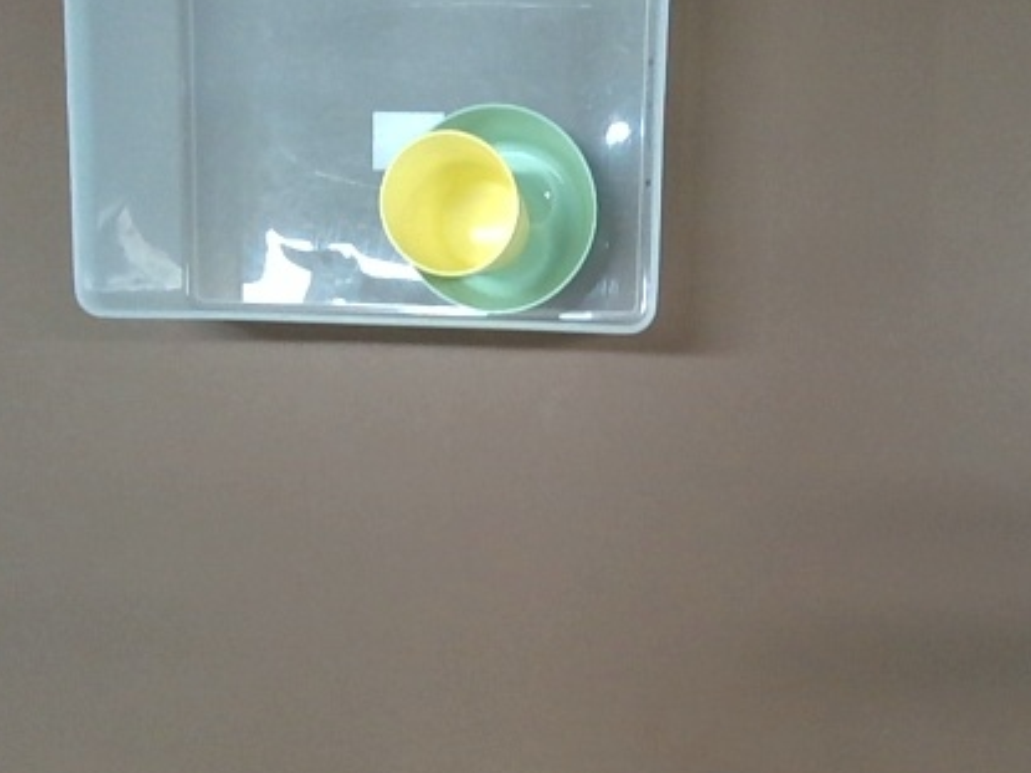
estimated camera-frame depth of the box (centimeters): 60.0
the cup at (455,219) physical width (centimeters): 7.6
